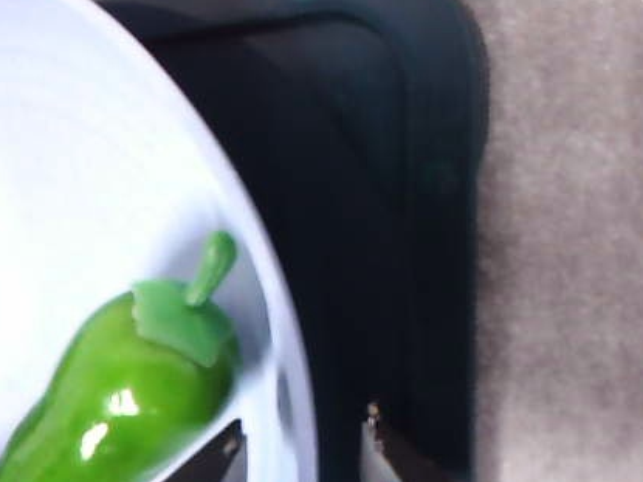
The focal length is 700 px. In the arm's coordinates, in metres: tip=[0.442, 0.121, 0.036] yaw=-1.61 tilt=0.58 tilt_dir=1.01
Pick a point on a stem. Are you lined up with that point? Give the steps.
Stem: at (209, 267)
Spot straight below the gripper: (304, 438)
Offset right in the picture ≈ -0.016 m
Offset up in the picture ≈ 0.032 m
Picture right, in the arm's axes = (cos(yaw), sin(yaw)) = (cos(-1.61), sin(-1.61)) = (-0.039, -0.999)
Picture up, in the arm's axes = (-sin(yaw), cos(yaw)) = (0.999, -0.039)
Move = offset right * picture right + offset up * picture up = -0.016 * (-0.039, -0.999) + 0.032 * (0.999, -0.039) = (0.033, 0.015) m
Goal = tip + move = (0.442, 0.121) + (0.033, 0.015) = (0.475, 0.136) m
Distance to move = sqrt(0.033^2 + 0.015^2) = 0.036 m
Lined up (within 0.02 m)? 0.036 >= 0.02, so no
